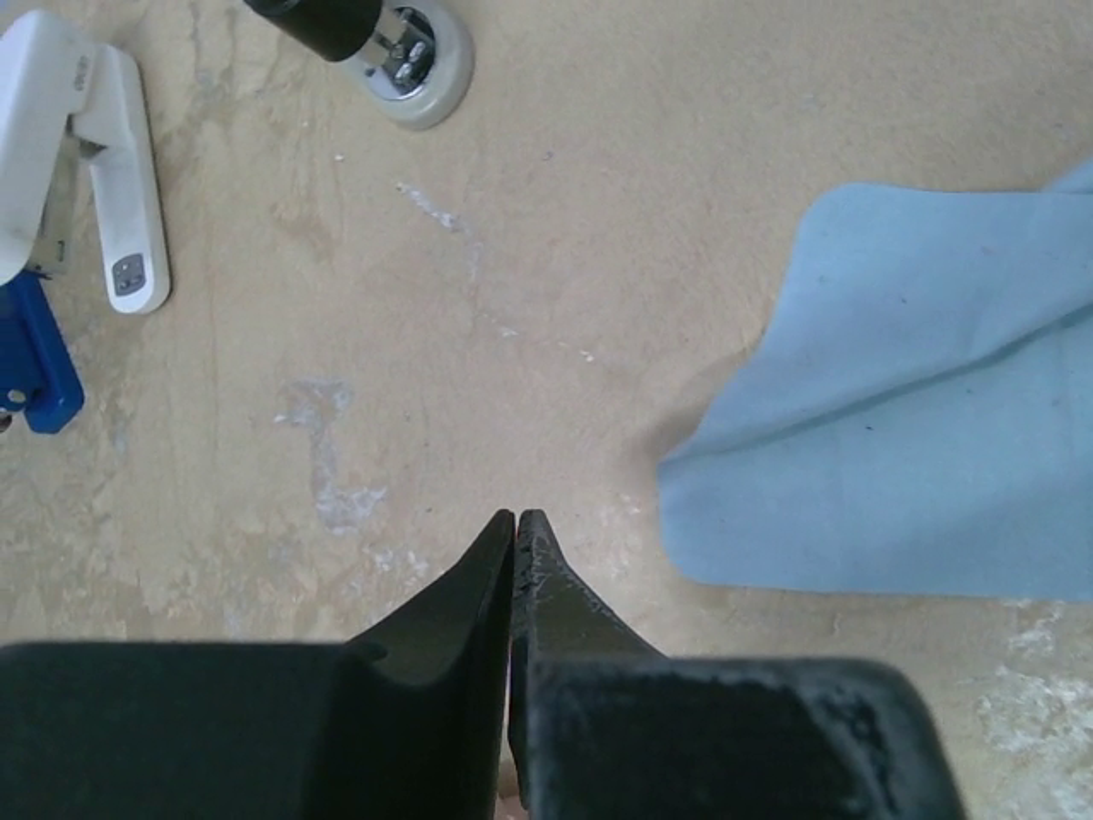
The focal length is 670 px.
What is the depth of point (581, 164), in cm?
19.1
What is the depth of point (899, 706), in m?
0.032
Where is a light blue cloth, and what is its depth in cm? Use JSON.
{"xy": [897, 445], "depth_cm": 16.1}
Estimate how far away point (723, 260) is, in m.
0.176
